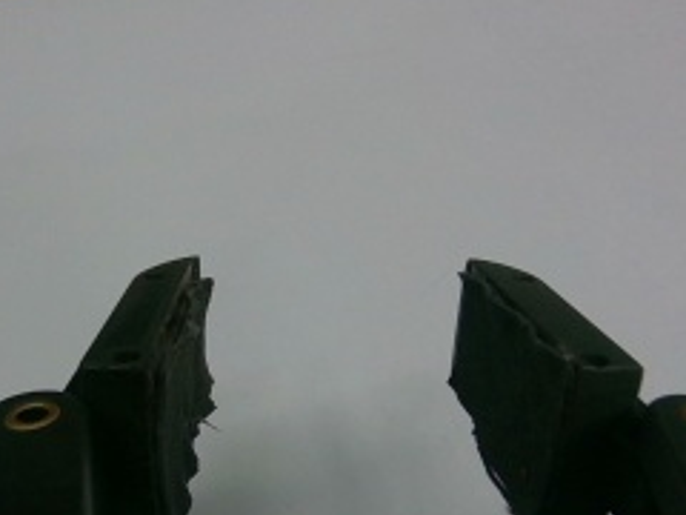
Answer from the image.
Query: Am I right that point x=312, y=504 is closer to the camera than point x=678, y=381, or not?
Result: yep
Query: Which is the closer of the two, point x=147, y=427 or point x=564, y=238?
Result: Looks like point x=147, y=427.
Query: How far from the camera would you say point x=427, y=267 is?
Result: 22.7 cm from the camera.
